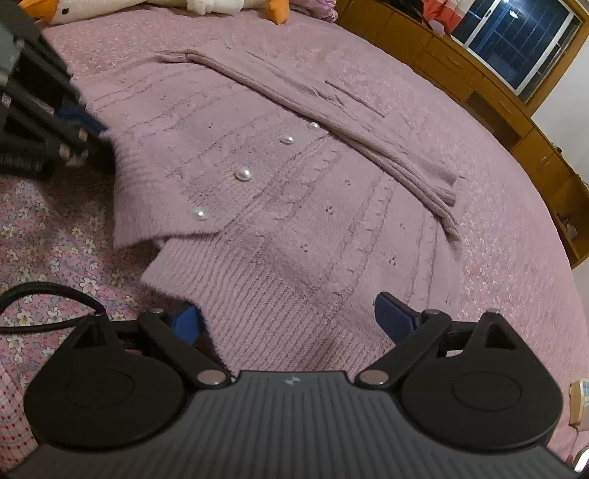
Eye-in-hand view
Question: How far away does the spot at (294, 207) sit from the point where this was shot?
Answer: 23.0 cm

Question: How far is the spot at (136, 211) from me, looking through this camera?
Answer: 14.2 cm

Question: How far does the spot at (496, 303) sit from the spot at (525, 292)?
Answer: 14.3 cm

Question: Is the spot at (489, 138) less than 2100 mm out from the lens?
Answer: yep

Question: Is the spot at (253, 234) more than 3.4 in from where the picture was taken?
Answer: yep

